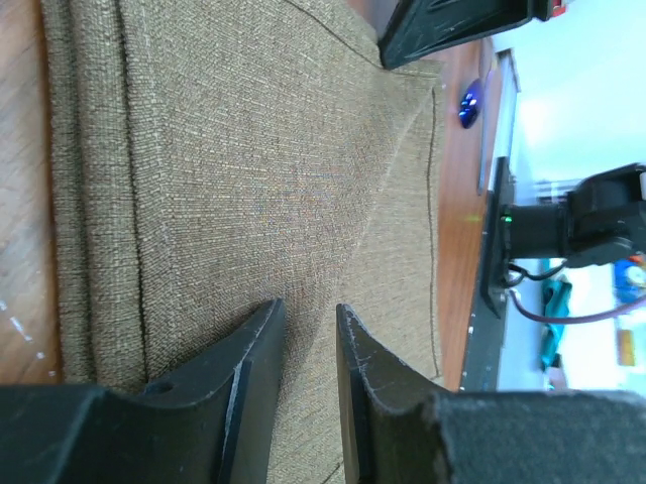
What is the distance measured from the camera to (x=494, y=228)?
0.44 m

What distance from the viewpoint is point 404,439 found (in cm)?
4.3

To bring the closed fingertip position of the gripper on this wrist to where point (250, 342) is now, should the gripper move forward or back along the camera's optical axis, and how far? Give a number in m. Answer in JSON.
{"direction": "back", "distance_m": 0.048}

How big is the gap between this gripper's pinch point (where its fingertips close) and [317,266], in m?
0.03

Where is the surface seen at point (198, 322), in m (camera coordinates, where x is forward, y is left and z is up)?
(0.121, 0.041, -0.024)

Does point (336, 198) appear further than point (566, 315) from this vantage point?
No

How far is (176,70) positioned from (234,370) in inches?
3.47

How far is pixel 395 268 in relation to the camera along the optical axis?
24.4cm

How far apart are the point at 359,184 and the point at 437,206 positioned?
0.12 meters

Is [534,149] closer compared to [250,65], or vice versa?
[250,65]

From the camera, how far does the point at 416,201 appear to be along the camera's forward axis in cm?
26.8

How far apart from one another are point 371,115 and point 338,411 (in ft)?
0.51

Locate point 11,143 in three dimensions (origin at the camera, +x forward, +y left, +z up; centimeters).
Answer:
(8.9, 7.3, 2.3)

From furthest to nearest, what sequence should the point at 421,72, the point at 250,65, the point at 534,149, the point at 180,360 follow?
the point at 534,149 → the point at 421,72 → the point at 250,65 → the point at 180,360

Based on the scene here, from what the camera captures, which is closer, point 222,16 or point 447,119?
point 222,16

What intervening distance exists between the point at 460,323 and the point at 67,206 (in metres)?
0.33

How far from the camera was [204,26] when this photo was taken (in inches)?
4.92

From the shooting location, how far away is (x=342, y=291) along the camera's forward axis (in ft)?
0.63

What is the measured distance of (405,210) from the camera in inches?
10.05

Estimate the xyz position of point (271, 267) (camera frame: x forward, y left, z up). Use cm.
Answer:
(14.9, 2.2, -0.9)

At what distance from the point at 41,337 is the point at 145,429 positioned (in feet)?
0.22

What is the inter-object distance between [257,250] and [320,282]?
4.1cm

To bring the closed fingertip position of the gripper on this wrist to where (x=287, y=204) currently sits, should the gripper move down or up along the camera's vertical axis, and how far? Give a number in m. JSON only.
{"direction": "up", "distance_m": 0.041}

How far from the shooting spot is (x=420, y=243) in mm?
274

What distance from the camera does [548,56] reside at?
1.827 feet

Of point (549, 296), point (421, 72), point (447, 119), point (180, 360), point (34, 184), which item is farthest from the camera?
point (549, 296)

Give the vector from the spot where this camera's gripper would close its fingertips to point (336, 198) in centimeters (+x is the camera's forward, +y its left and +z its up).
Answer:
(3.7, -1.1, 4.7)
